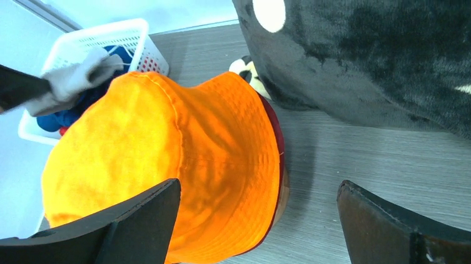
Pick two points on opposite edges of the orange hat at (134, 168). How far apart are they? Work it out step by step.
Actual size ≈ 21.0 cm
Edges: (44, 168), (279, 168)
Size in pixels = 279 - 44 = 235 px
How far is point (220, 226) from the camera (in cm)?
26.2
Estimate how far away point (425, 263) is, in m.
0.070
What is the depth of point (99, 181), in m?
0.203
